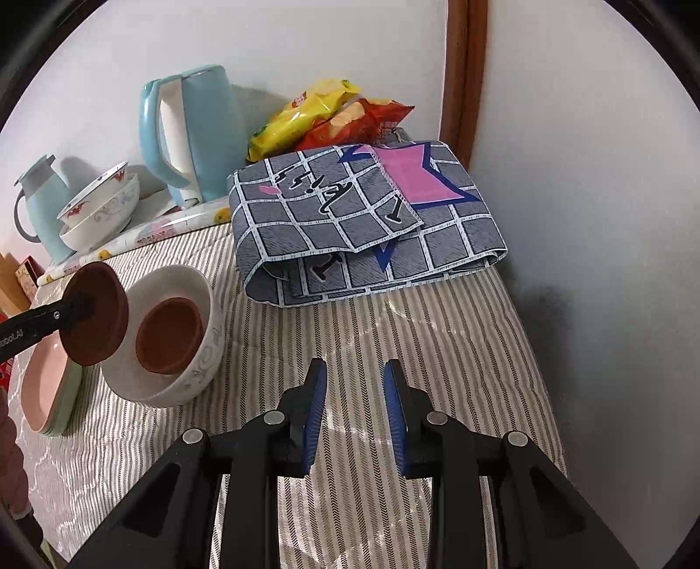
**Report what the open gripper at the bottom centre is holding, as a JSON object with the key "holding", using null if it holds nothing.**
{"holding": null}

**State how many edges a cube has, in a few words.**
Twelve edges

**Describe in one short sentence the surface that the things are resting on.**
They are resting on a striped, quilted fabric cover.

**How far from the camera would you say the striped quilted bed cover located at 394,333 is, in meters? Digits only.**
0.222

**What's the 3D distance the white patterned bowl located at 206,350 to the spot at 561,240, in meters? Digits only.**
0.392

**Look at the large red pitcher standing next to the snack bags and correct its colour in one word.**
Blue

